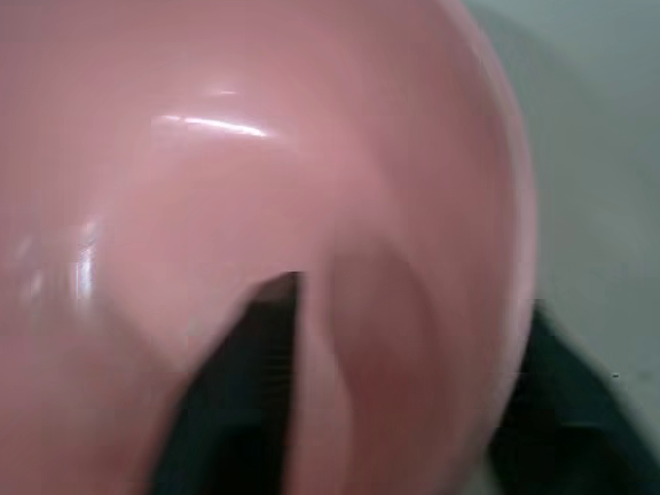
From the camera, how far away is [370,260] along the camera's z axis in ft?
0.350

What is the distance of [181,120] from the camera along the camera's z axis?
0.126 meters

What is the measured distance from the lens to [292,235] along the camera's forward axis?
0.117m

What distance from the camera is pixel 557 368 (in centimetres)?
6.3

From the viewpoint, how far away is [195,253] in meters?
0.121

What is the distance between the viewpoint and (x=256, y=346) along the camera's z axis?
2.74 inches

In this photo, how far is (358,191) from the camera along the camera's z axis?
107mm

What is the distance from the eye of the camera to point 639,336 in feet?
0.319

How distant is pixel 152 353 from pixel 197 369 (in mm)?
54

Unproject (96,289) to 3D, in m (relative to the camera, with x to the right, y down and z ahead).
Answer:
(-0.064, 0.012, 0.124)

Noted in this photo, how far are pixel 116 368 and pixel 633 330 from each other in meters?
0.123

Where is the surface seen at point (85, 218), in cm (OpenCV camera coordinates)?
(-6.8, -0.8, 12.6)

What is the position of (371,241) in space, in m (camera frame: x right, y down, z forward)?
(0.010, -0.001, 0.106)

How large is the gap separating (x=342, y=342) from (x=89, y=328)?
0.228 feet

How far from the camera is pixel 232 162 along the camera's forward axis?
12.2cm

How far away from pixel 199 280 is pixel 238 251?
13 mm

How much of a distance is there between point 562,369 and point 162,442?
0.186ft
